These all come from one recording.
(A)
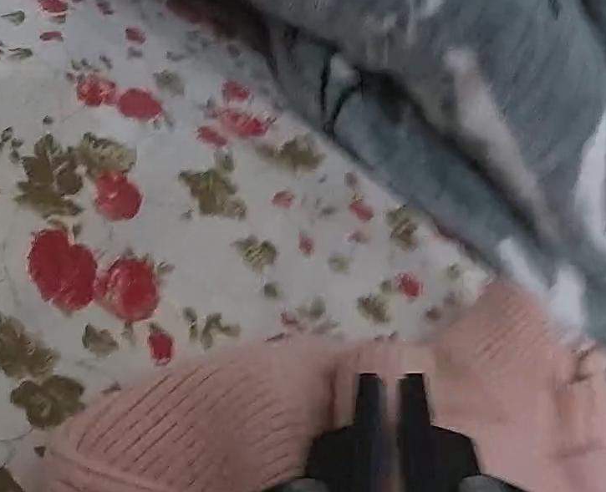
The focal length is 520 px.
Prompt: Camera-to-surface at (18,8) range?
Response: 6.6 inches

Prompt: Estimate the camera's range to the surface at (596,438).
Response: 8.4 inches

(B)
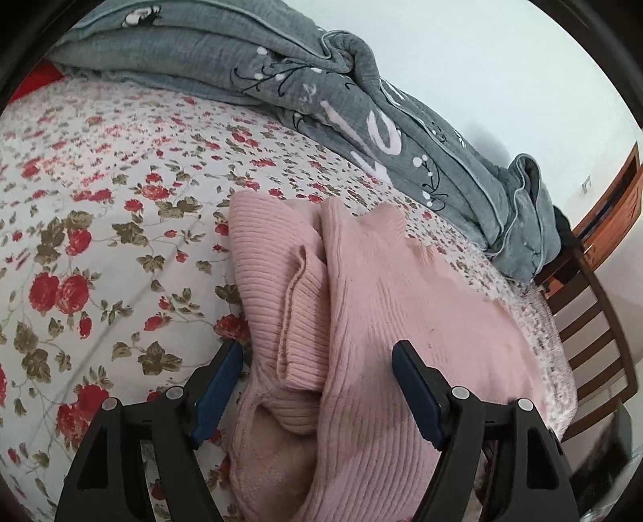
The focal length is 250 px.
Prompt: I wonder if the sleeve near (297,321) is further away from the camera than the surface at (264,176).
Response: no

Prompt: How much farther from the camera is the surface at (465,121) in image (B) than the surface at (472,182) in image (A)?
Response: 14.2 inches

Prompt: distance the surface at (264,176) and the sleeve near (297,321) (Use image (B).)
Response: 7.4 inches

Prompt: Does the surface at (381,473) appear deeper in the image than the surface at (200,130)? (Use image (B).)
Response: no

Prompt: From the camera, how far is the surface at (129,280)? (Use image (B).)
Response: 4.0 inches

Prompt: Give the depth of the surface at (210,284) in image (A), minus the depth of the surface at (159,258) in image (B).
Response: 1.6 inches

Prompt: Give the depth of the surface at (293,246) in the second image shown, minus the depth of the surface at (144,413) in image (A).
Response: 0.8 inches

